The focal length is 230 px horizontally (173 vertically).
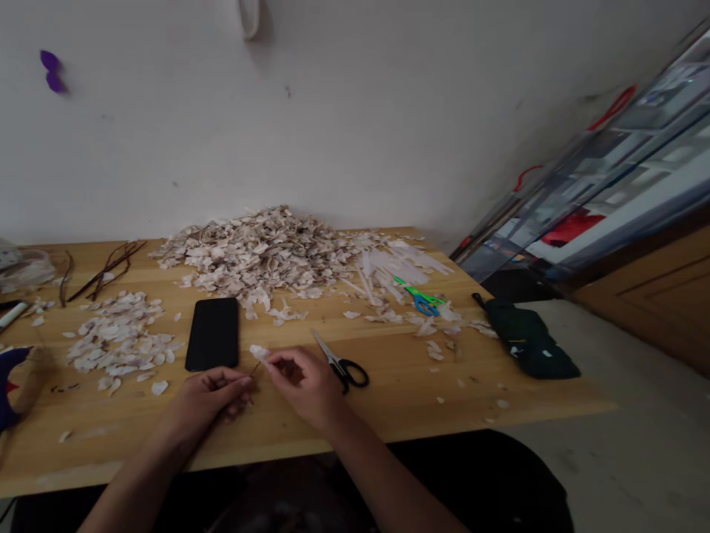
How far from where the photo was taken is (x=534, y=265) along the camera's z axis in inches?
76.07

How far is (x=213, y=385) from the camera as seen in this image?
0.27m

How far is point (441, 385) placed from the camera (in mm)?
403

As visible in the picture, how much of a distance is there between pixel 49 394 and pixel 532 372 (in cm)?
70.8

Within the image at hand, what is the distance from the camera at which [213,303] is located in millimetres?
390

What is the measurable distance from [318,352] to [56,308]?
0.51 m

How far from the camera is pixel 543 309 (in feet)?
5.45

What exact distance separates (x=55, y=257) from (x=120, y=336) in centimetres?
38.1

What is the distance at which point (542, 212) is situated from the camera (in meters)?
2.04

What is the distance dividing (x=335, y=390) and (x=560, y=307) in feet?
5.81

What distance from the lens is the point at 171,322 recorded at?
351 mm

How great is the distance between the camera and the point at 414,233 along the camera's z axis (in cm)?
77.9

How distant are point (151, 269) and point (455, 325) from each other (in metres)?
0.65

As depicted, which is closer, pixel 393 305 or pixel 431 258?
pixel 393 305

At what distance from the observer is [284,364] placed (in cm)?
32.0

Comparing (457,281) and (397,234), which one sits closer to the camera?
(457,281)

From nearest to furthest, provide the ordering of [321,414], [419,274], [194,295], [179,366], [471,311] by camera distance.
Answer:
[321,414], [179,366], [194,295], [471,311], [419,274]

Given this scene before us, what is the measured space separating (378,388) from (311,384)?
13.3 cm

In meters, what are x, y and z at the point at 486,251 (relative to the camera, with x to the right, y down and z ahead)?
(0.843, -0.138, 1.936)

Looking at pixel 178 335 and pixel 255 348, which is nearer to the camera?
pixel 255 348

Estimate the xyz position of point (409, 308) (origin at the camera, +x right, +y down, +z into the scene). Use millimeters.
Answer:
(98, 110, 512)

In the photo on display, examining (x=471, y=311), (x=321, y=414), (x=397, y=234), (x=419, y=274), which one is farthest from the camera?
(x=397, y=234)

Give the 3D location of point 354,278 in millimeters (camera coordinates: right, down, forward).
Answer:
(-6, 35, 549)
